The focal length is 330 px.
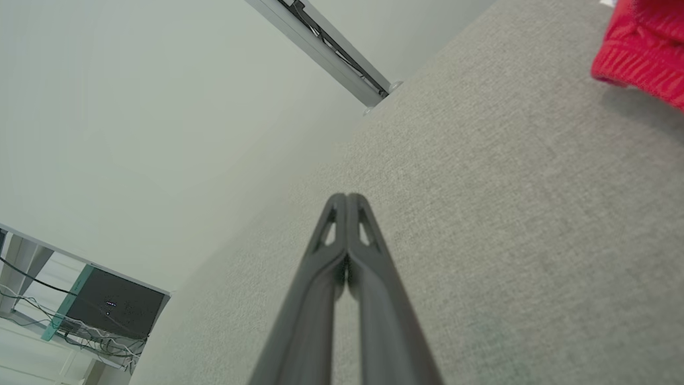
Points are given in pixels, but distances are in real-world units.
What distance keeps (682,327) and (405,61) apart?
61.5 cm

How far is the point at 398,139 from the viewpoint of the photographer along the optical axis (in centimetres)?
28.3

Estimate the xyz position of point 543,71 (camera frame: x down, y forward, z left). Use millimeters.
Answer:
(-76, 194, -126)

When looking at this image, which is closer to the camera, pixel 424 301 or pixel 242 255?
pixel 424 301

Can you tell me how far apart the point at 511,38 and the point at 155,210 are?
92.8 cm

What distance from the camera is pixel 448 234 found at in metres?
0.182

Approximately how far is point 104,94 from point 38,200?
42.8 cm

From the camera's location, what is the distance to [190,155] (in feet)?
2.545

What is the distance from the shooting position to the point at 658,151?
123 millimetres

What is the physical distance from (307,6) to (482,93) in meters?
0.460

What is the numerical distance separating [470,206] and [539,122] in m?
0.061

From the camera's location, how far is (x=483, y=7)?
55.7 cm

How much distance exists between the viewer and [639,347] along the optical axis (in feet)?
0.329

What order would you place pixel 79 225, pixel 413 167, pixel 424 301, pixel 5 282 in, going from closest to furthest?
1. pixel 424 301
2. pixel 413 167
3. pixel 79 225
4. pixel 5 282

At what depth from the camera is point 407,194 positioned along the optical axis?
0.750 ft

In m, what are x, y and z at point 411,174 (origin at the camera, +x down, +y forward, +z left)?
(-0.013, 0.239, -0.052)

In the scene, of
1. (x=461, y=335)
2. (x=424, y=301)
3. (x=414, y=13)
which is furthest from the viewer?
(x=414, y=13)

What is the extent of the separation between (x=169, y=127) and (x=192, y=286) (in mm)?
377

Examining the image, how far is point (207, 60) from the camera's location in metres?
0.632

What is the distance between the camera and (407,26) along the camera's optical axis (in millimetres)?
585

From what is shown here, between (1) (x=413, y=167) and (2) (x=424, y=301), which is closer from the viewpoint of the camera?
(2) (x=424, y=301)

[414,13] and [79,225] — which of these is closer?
[414,13]

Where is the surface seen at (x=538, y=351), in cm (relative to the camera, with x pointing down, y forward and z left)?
(6.2, 12.2, -7.6)
